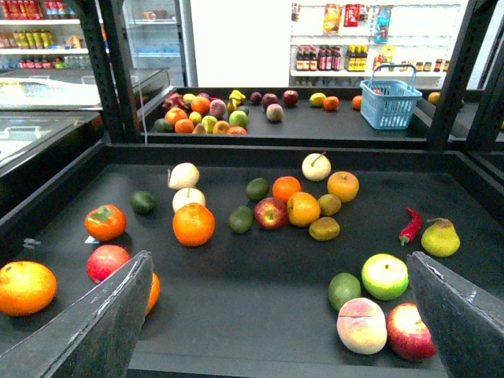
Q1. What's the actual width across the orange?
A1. Around 0.08 m across.

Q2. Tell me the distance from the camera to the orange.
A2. Depth: 0.76 m.

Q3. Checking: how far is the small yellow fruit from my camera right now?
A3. Looks like 1.67 m.

